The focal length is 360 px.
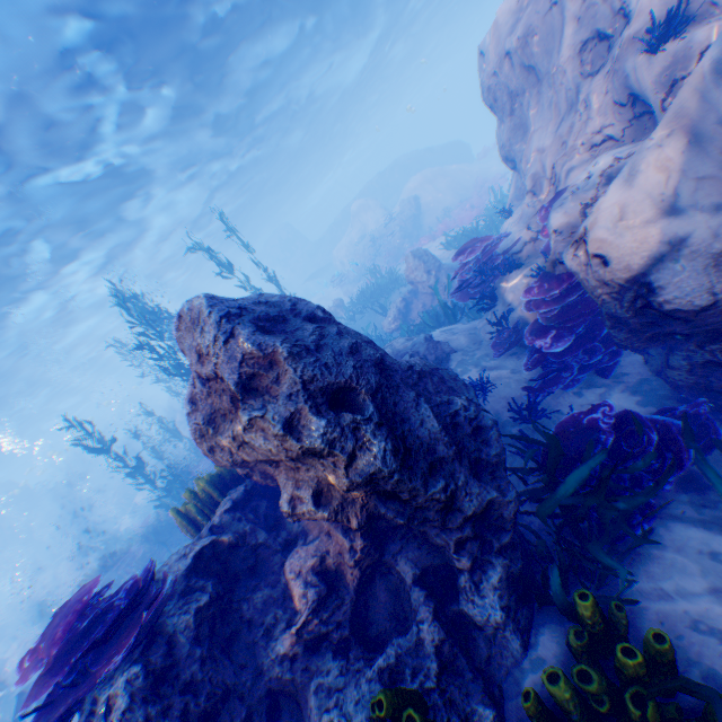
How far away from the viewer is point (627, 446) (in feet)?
12.7

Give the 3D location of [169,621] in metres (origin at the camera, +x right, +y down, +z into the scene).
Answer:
(-1.92, 2.61, 3.63)

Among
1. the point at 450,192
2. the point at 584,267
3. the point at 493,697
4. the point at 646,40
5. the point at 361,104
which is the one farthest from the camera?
the point at 361,104

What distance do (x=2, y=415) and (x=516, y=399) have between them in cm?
4041

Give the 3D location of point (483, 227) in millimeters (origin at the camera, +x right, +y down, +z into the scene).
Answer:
(5494, -6000, 16203)

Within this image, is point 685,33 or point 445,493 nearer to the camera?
point 445,493

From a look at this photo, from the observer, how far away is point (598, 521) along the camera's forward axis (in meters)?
3.88

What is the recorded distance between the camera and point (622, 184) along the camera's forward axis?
4160 mm

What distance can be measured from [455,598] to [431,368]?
266 centimetres

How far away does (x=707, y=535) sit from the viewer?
3.55m

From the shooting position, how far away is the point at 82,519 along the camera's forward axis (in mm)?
31641

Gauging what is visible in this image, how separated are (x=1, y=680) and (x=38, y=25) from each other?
22.0m

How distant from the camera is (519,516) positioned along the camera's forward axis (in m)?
4.36

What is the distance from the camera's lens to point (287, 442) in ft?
10.4

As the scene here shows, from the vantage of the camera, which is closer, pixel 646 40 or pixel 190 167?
pixel 646 40

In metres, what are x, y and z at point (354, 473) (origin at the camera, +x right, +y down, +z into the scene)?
(-0.05, 0.98, 3.16)

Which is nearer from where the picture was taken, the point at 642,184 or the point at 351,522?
the point at 351,522

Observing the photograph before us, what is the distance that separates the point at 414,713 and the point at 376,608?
4.82 ft

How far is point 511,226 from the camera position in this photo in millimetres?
9078

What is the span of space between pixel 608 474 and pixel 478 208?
2006 cm

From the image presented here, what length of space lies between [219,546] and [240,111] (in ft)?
73.3

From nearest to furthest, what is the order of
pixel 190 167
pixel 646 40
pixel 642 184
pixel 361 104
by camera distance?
pixel 642 184 → pixel 646 40 → pixel 190 167 → pixel 361 104

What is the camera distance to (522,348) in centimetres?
680
